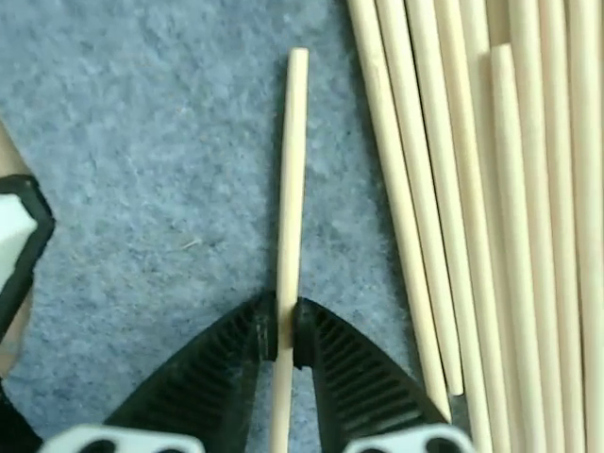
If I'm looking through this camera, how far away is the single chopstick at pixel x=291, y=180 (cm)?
10.7 centimetres.

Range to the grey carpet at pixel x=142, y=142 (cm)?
10.6 centimetres.

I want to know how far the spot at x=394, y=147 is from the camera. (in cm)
10.6 centimetres.

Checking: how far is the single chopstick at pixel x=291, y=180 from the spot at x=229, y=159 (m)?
0.016 metres.

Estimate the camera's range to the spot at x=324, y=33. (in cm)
9.9 centimetres.

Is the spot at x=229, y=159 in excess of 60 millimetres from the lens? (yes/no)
Yes.

